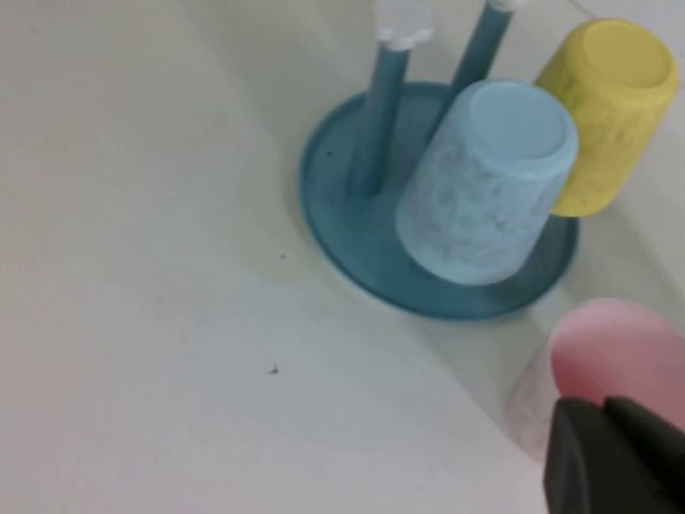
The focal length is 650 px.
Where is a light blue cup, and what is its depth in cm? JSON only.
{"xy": [478, 197], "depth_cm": 29.7}
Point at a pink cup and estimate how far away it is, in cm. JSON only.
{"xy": [612, 347], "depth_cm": 34.9}
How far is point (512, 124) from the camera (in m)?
0.292
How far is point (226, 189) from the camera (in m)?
0.428
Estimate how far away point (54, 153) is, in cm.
42.1
